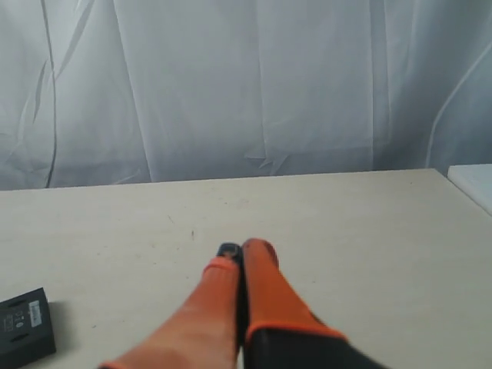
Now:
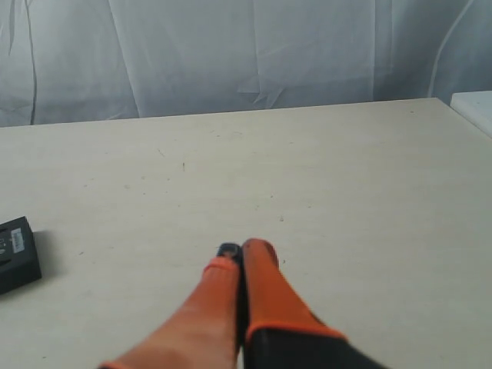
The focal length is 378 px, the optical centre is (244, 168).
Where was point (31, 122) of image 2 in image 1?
[48, 184]
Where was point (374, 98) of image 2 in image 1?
[374, 167]
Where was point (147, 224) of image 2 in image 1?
[157, 296]
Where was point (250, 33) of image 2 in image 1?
[257, 106]
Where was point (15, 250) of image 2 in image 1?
[33, 324]
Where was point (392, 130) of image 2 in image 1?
[392, 201]
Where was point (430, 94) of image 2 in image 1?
[427, 166]
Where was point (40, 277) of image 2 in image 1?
[54, 351]
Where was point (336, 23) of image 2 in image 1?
[337, 98]
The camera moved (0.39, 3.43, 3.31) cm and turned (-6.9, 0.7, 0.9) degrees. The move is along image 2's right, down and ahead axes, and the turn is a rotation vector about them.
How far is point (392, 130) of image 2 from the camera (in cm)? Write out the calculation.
Match in image 1: (392, 201)
Lens distortion: small
Corrected for the turn = (392, 201) rotated by (6.9, -0.7, -0.9) degrees = (386, 153)
Shift in y = 153 − 130 = 23 px
Pixels from centre = 153 − 168 = -15 px
Depth = (focal length × move down − pixels from centre × move ahead) ÷ shift = (378 × 3.43 − (-15) × 3.31) ÷ 23 = (1296.54 − (-49.65)) ÷ 23 = 1346.19 ÷ 23 = 58.5 cm
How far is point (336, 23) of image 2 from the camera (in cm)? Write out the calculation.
Match in image 1: (337, 98)
Lens distortion: small
Corrected for the turn = (337, 98) rotated by (6.9, -0.7, -0.9) degrees = (333, 48)
Shift in y = 48 − 23 = 25 px
Pixels from centre = 48 − 168 = -120 px
Depth = (focal length × move down − pixels from centre × move ahead) ÷ shift = (378 × 3.43 − (-120) × 3.31) ÷ 25 = (1296.54 − (-397.2)) ÷ 25 = 1693.74 ÷ 25 = 67.7 cm
